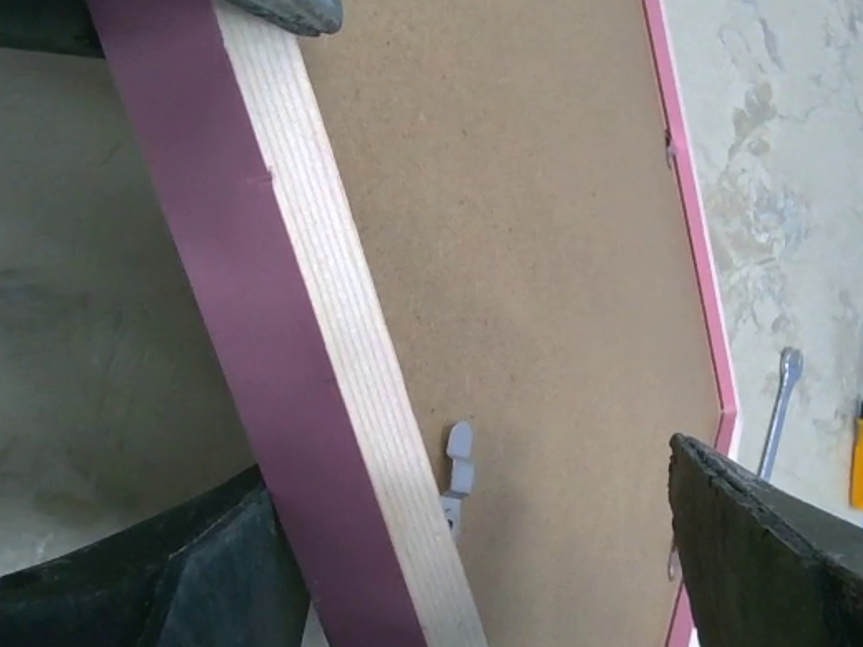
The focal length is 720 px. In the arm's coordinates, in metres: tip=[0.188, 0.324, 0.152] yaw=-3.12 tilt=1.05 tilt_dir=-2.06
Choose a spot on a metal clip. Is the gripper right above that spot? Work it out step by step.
Metal clip: at (458, 435)
Going straight down, the gripper lands at: (445, 449)
Offset right in the image ≈ 0.005 m
Offset up in the image ≈ 0.003 m
Image right, in the arm's axes = (cos(yaw), sin(yaw)) = (cos(-3.12), sin(-3.12)) = (-1.000, -0.022)
Image up, in the arm's axes = (-sin(yaw), cos(yaw)) = (0.022, -1.000)
Move = offset right · image right + offset up · image up = 0.005 · (-1.000, -0.022) + 0.003 · (0.022, -1.000) = (-0.005, -0.003) m
New position = tip + move = (0.188, 0.324) + (-0.005, -0.003) = (0.183, 0.321) m
Distance to move = √((-0.005)² + (-0.003)²) = 0.006 m
Lined up (within 0.02 m)? 0.006 < 0.02, so yes
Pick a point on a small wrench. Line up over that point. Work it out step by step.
Small wrench: at (792, 360)
Going straight down, the gripper lands at: (445, 449)
Offset right in the image ≈ 0.385 m
Offset up in the image ≈ 0.023 m
Image right, in the arm's axes = (cos(yaw), sin(yaw)) = (cos(-3.12), sin(-3.12)) = (-1.000, -0.022)
Image up, in the arm's axes = (-sin(yaw), cos(yaw)) = (0.022, -1.000)
Move = offset right · image right + offset up · image up = 0.385 · (-1.000, -0.022) + 0.023 · (0.022, -1.000) = (-0.384, -0.031) m
New position = tip + move = (0.188, 0.324) + (-0.384, -0.031) = (-0.196, 0.293) m
Distance to move = √((-0.384)² + (-0.031)²) = 0.385 m
Already lined up (within 0.02 m)? 0.385 ≥ 0.02, so no
